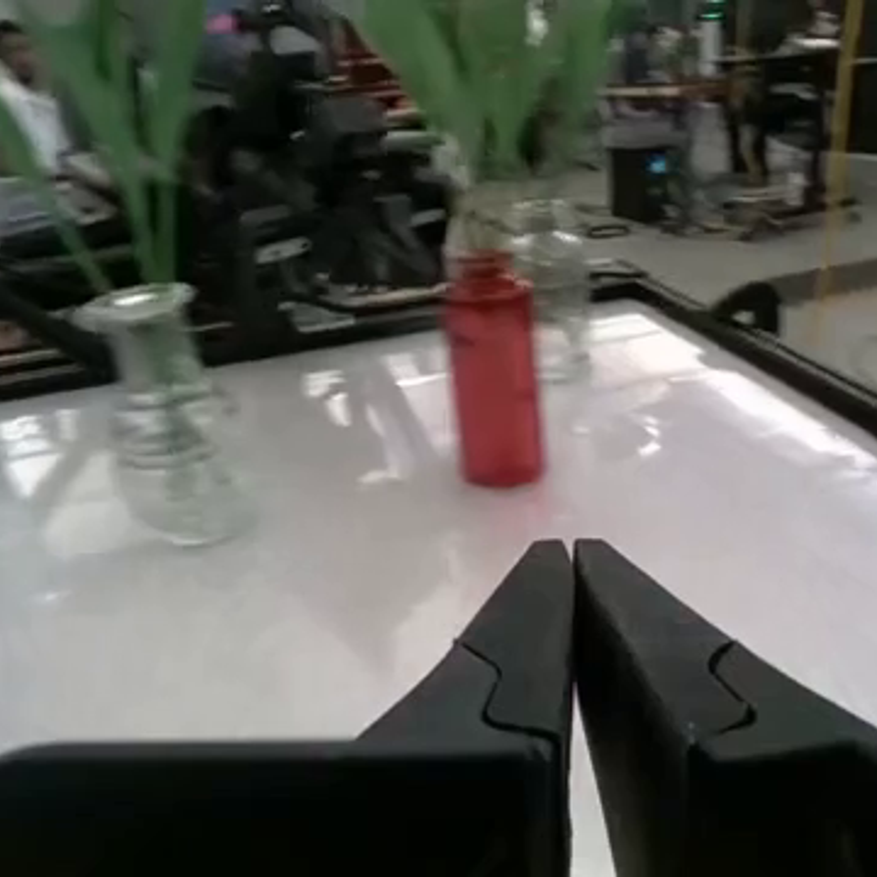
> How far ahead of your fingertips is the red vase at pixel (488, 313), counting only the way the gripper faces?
Approximately 12.8 inches.
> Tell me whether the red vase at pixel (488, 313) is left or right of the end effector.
Left, no doubt.
